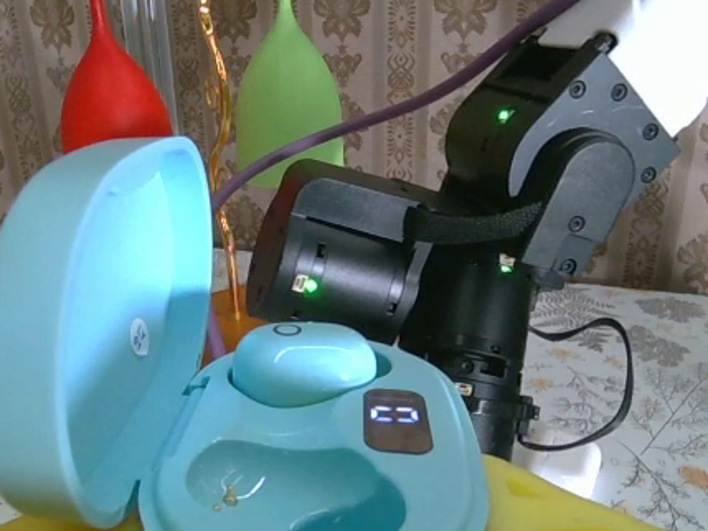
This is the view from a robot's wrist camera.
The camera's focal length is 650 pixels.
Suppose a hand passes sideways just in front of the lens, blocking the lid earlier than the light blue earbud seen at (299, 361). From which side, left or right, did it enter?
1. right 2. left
2. left
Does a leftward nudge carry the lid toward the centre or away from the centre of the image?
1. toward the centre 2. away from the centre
2. away from the centre
